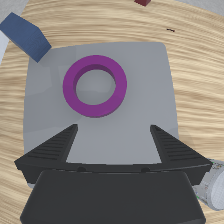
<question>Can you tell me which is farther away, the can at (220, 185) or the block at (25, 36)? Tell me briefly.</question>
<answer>The block, it's more distant.</answer>
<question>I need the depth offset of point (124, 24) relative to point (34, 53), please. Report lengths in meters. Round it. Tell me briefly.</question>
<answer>Around 0.04 metres deeper.</answer>
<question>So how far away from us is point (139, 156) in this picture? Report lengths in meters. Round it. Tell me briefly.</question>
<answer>Estimated at 0.26 metres.</answer>
